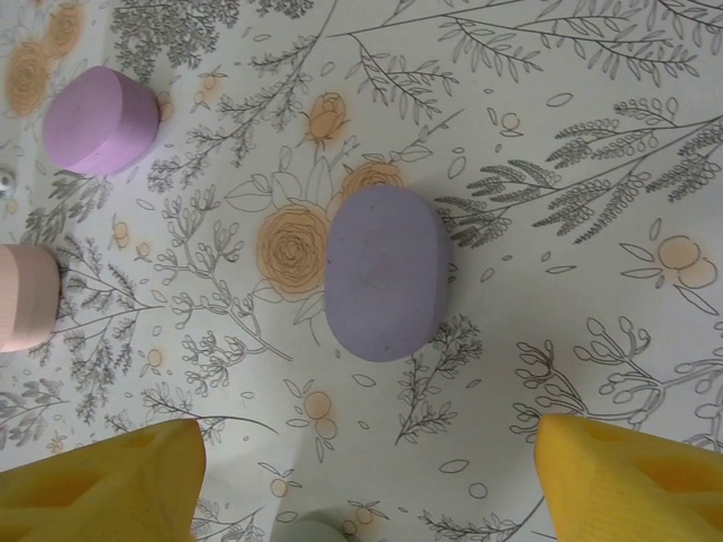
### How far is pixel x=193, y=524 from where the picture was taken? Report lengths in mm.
about 209 millimeters

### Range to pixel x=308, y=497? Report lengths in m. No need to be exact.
about 0.18 meters

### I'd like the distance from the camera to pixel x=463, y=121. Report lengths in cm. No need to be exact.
about 16 centimeters

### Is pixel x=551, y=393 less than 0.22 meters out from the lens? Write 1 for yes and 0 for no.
1

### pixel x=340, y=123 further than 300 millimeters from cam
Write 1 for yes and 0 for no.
0

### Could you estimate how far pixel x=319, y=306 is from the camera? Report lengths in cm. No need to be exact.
about 18 centimeters

